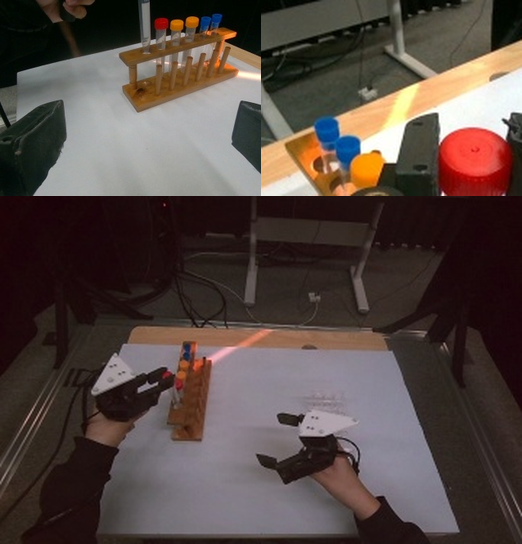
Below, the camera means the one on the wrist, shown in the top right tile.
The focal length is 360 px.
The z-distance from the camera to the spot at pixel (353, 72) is 194.4 centimeters.
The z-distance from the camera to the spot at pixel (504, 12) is 155.7 centimeters.
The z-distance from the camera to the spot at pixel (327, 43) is 228.8 centimeters.
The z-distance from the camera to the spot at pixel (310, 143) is 29.6 centimeters.
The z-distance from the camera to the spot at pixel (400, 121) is 48.9 centimeters.
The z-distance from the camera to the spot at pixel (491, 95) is 48.2 centimeters.
